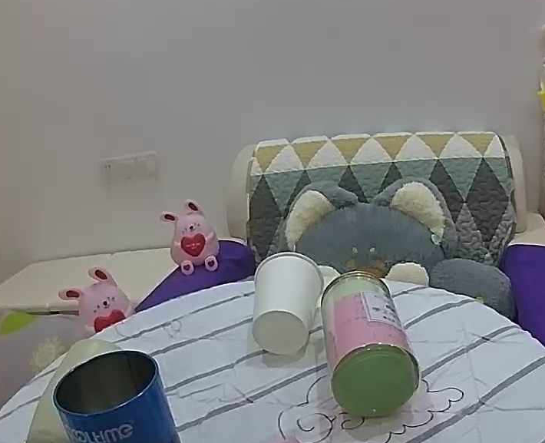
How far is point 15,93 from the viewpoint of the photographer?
5.173 feet

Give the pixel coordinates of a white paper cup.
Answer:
(286, 302)

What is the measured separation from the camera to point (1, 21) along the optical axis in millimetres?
1487

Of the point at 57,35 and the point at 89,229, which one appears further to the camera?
the point at 89,229

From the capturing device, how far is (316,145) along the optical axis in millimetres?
1238

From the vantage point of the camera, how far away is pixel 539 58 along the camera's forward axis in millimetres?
1049

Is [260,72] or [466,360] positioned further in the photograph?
[260,72]

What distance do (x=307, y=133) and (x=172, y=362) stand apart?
0.982 metres

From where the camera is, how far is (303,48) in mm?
1244

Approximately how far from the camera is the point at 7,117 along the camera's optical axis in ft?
5.346

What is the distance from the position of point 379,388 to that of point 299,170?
0.913 m

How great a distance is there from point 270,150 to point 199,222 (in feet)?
1.045

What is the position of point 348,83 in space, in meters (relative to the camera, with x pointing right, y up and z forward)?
(0.195, 0.382, 1.243)

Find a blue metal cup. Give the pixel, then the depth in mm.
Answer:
[125,428], 221 mm

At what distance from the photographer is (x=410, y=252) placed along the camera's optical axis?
3.140ft

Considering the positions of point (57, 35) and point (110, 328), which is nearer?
point (110, 328)

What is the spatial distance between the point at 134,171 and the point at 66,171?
0.308 metres

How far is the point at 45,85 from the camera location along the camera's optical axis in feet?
5.008

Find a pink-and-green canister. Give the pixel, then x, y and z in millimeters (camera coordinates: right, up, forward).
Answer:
(368, 344), at (66, -83, 311)

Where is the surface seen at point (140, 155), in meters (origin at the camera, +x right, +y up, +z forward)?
(-0.431, 0.229, 1.515)
